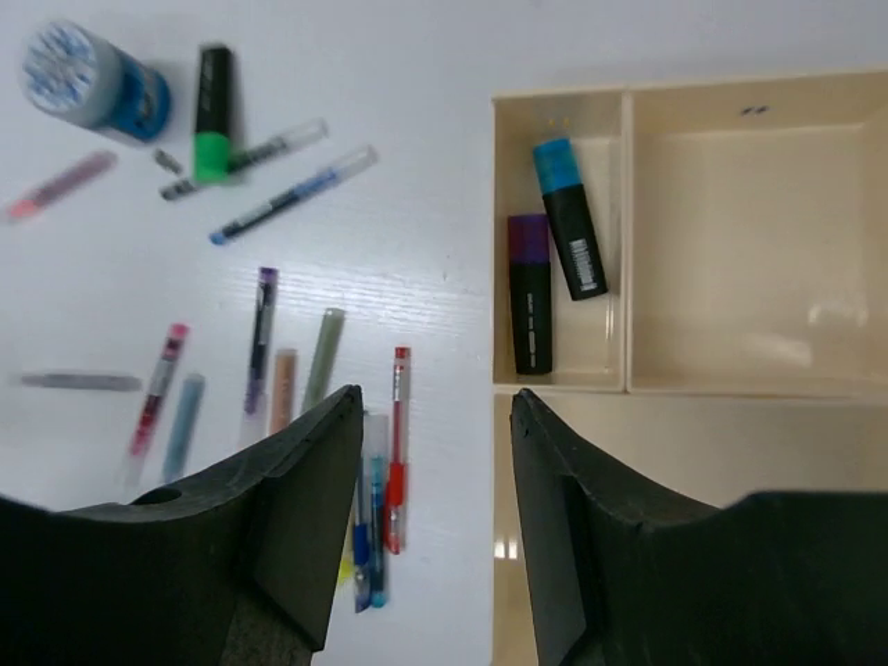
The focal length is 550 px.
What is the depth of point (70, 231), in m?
0.449
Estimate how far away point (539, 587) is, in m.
0.101
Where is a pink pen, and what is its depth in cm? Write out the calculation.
Position in the image: (164, 368)
Edges: (127, 483), (180, 323)
Span in pixels = √((180 − 127)² + (483 − 323)²) = 169 px
True span ≈ 14.1 cm
Distance from the camera = focal length × true span ÷ span in pixels = 550 × 14.1 ÷ 169 = 45.9 cm
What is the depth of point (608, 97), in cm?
30.0
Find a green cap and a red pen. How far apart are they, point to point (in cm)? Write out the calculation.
Green cap: pixel (211, 144), depth ≈ 39.7 cm
Red pen: pixel (396, 502), depth ≈ 39.0 cm
Gap in the image plane ≈ 29.4 cm
Depth gap = 39.7 − 39.0 = 0.7 cm
Total distance = √(gap in the image plane² + depth gap²) = √(29.4² + 0.7²) = 29.4 cm
